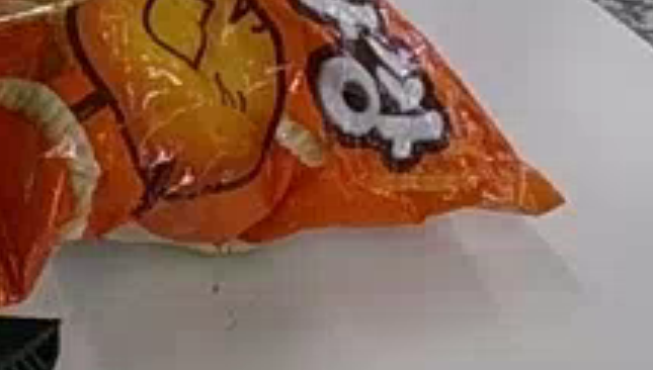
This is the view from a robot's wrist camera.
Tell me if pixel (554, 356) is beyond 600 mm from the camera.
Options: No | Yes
No
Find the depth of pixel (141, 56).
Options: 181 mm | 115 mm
181 mm
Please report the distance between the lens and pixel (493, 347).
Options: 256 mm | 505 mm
256 mm
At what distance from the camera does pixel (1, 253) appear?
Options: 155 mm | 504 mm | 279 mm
155 mm
